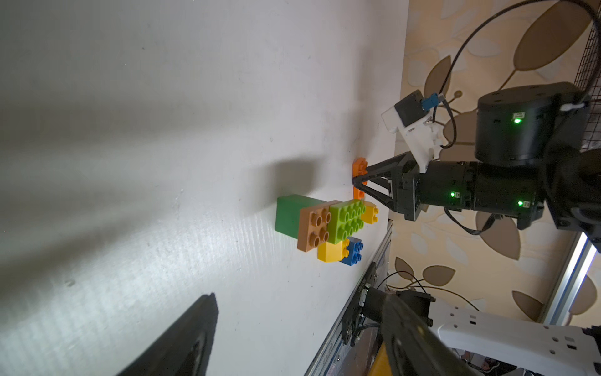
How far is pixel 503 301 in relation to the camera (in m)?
0.60

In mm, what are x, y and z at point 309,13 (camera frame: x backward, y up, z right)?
(-197, 153, 9)

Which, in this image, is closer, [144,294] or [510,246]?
[144,294]

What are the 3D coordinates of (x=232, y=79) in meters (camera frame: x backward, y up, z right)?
(-0.142, 0.068, -0.046)

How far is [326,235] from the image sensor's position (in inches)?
7.26

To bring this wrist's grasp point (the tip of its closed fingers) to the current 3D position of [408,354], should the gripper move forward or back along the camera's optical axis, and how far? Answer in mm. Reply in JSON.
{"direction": "back", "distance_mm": 22}

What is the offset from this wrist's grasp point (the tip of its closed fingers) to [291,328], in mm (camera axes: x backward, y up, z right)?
(-164, -113, -10)

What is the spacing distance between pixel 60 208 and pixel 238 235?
0.10 metres

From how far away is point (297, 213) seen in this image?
19.2 centimetres

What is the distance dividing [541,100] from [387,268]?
69.2 cm

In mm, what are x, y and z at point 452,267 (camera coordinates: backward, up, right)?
(-658, -237, 482)

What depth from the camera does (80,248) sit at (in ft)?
0.31

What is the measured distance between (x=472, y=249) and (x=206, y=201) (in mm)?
758

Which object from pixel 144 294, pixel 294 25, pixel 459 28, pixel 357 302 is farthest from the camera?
pixel 459 28

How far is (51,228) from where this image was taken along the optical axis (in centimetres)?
8.6

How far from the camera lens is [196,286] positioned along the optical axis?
14.4cm

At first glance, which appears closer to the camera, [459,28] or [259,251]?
[259,251]

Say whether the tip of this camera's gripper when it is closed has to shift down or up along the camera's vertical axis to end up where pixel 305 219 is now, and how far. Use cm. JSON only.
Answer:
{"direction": "up", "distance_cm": 2.7}

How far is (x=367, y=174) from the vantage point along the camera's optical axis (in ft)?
1.11

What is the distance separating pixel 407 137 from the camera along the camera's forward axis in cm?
27.7

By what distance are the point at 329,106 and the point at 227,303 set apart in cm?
21.8

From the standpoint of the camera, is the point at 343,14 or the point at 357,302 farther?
the point at 357,302

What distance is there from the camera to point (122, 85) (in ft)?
0.32

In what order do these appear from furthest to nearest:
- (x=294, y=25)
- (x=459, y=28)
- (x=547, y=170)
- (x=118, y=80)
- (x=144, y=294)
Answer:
(x=459, y=28), (x=547, y=170), (x=294, y=25), (x=144, y=294), (x=118, y=80)

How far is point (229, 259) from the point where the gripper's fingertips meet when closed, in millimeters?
88

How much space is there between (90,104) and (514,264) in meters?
0.86
